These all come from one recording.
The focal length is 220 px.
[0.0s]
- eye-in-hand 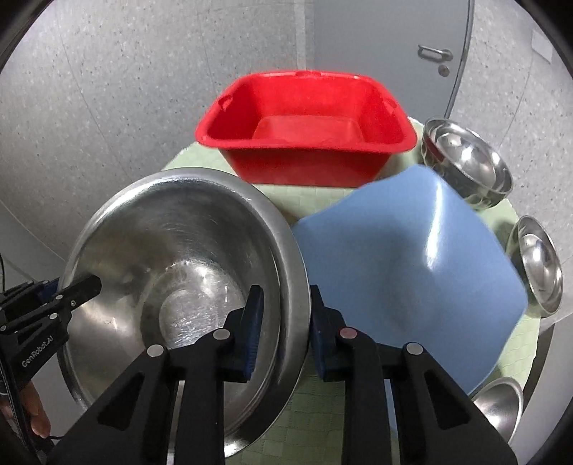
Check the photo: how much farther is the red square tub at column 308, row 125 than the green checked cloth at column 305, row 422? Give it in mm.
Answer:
185 millimetres
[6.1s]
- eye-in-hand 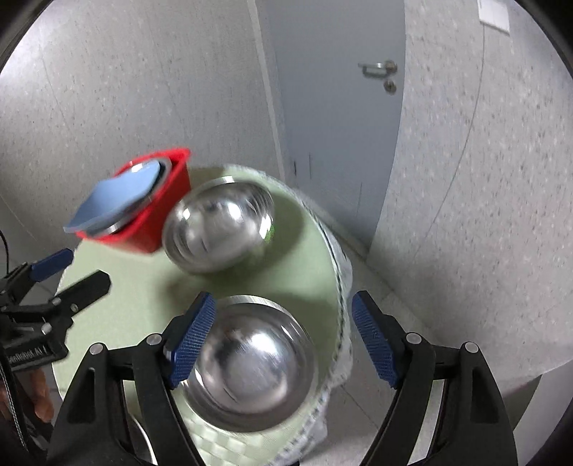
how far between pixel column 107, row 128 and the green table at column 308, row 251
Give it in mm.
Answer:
1283 millimetres
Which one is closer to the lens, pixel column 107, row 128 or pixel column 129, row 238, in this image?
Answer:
pixel column 129, row 238
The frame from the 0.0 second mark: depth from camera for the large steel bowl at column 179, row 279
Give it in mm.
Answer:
193 millimetres
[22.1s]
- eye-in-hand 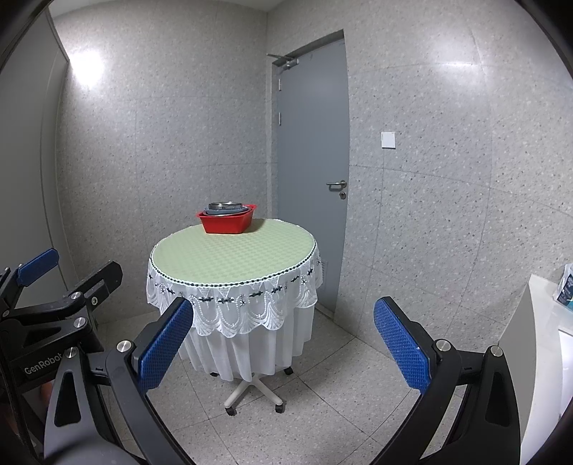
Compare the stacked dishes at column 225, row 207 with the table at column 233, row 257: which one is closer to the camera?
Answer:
the table
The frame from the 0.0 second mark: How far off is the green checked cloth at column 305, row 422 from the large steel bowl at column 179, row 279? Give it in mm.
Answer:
171 millimetres
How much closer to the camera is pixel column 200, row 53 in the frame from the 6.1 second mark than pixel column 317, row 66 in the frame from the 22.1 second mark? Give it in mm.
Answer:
463 millimetres
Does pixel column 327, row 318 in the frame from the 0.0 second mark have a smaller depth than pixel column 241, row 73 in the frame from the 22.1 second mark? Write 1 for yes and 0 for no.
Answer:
1
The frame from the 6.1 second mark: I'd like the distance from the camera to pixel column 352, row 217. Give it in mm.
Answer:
1295 millimetres
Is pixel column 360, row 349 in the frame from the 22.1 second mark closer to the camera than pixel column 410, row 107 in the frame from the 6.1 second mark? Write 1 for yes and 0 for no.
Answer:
0
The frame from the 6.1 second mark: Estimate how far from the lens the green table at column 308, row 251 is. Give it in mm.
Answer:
282 millimetres
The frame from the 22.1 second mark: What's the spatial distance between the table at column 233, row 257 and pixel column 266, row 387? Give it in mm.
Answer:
854 millimetres
